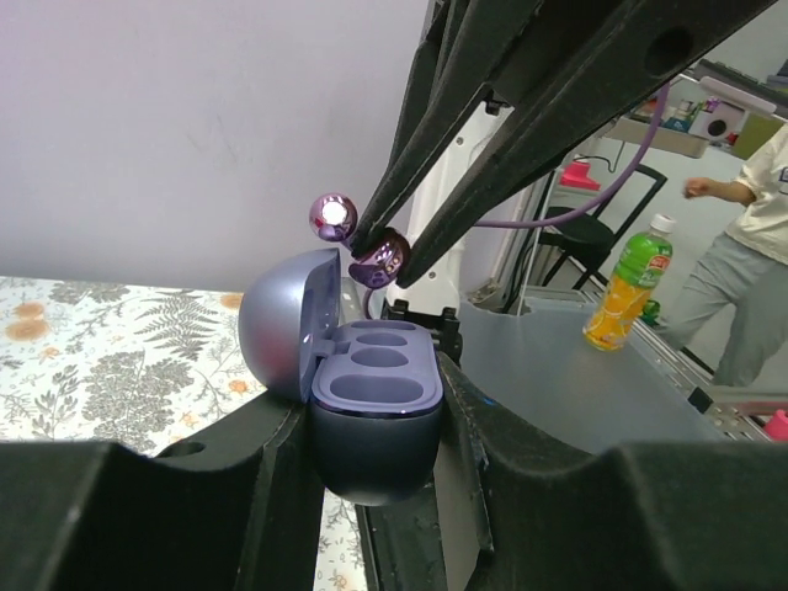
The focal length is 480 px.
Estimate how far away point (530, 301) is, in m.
0.86
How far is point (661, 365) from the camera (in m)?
0.76
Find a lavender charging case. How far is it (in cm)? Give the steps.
Position in the image: (365, 376)
Opposite edges: (282, 262), (425, 483)
Apparent size = sqrt((425 - 282)**2 + (483 - 262)**2) = 263 px
Physical size ~ 5.3 cm
Distance from the camera = focal length * physical size / apparent size = 480 * 5.3 / 263 = 9.7 cm
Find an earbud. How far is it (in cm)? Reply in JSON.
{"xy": [333, 214], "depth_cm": 12.3}
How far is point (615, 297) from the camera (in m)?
0.73
